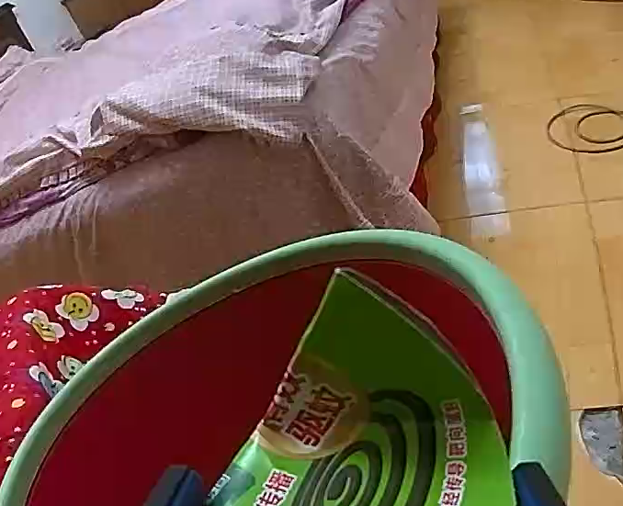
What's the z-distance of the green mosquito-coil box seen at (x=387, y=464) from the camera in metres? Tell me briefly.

The camera is separated from the green mosquito-coil box seen at (x=387, y=464) by 0.108 m.

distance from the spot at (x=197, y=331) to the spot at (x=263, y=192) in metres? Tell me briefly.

The distance separating the spot at (x=197, y=331) and the spot at (x=263, y=192) is roughly 0.505 m.

